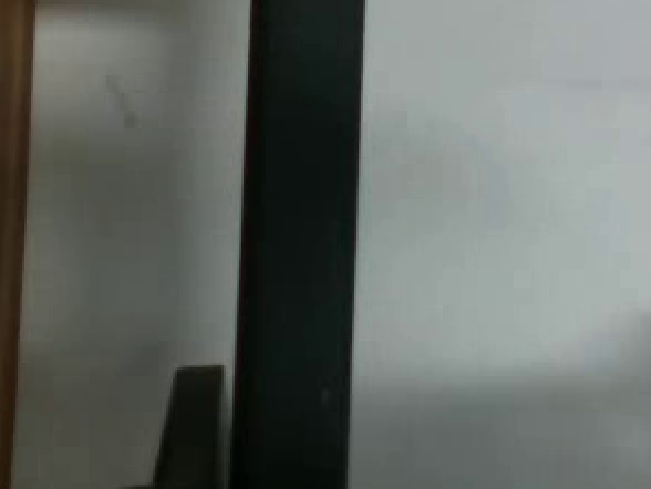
Please tell me the depth of the spot at (107, 18) as seen from the camera. [centimetres] Number only.
23.4

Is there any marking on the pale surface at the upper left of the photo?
Yes, there is a small, faint grey smudge or scratch-like mark on it.

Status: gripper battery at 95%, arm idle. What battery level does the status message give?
95%

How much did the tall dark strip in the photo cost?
I can't tell what it cost, because a photo doesn't show its price.

What's the range from the camera to the spot at (373, 231)? [centimetres] Number only.
23.1

Between the spot at (18, 401) and the spot at (275, 348), which is at greater depth?
spot at (18, 401)

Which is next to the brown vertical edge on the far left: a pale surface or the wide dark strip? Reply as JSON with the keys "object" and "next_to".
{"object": "pale surface", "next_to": "brown vertical edge"}

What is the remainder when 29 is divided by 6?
The remainder is 5, since 6 times 4 is 24 and 29 minus 24 is 5.

Does the spot at (302, 147) sit beyond the 7 centimetres mark from the camera?
yep

